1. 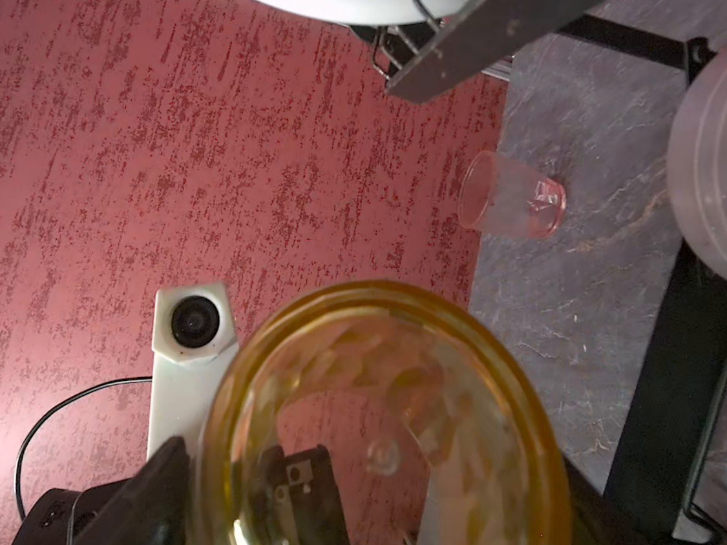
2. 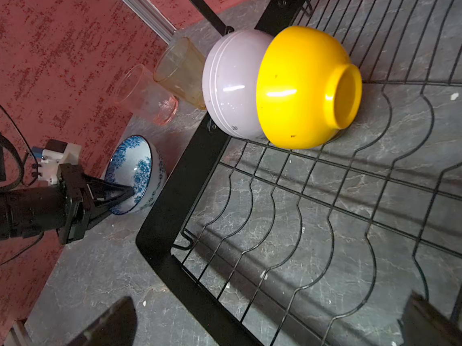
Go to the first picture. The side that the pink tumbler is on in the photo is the right.
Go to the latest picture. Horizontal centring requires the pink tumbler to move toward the right.
